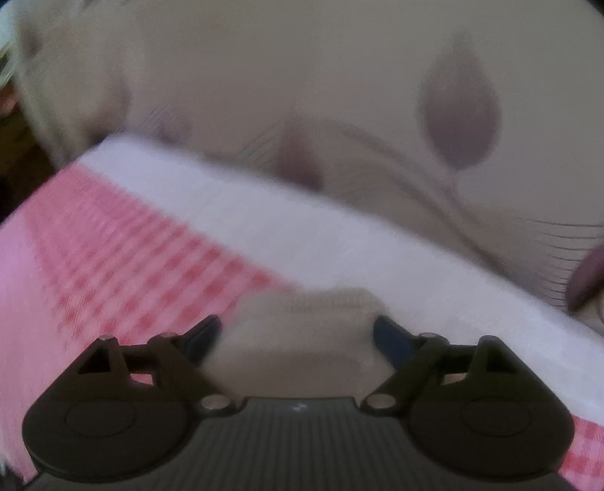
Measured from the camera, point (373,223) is nine inches away.
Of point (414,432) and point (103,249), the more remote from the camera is point (103,249).
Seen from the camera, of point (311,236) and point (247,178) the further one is point (247,178).
